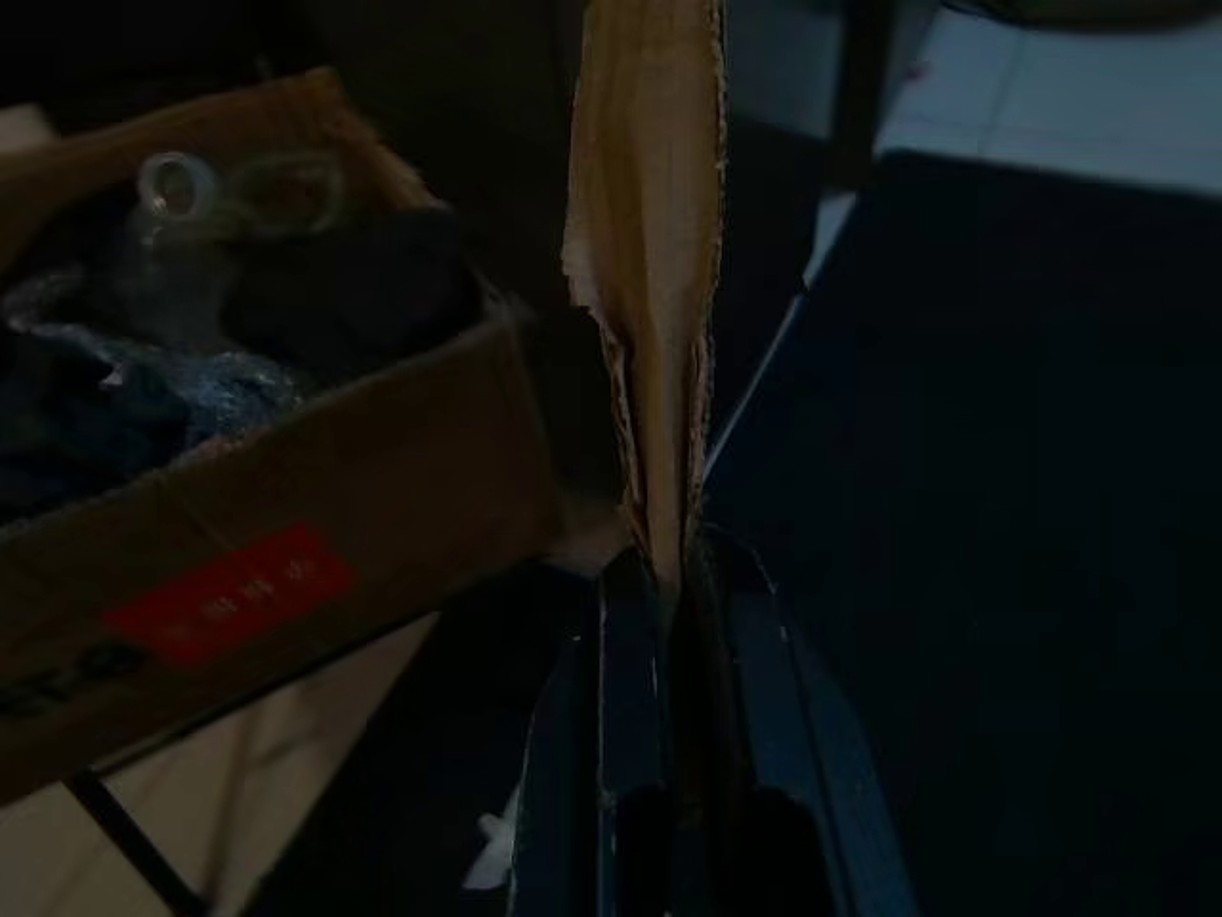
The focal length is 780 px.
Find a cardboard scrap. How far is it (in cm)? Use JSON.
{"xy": [642, 234], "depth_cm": 9.6}
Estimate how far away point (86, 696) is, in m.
0.328
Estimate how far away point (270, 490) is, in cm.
30.5
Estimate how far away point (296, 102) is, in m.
0.518
